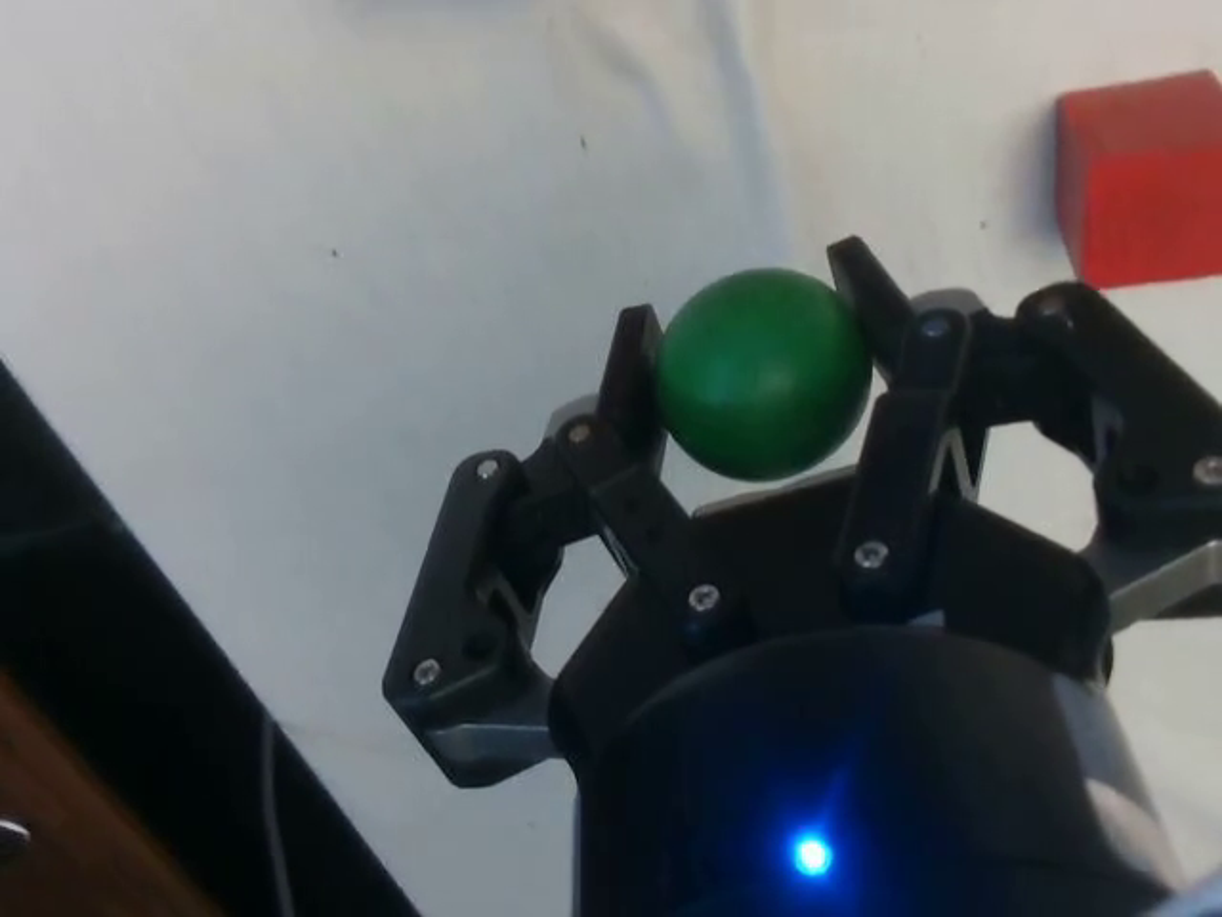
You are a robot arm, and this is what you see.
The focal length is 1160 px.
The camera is 39.9 centimetres above the table.
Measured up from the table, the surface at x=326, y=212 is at 0.0 centimetres.
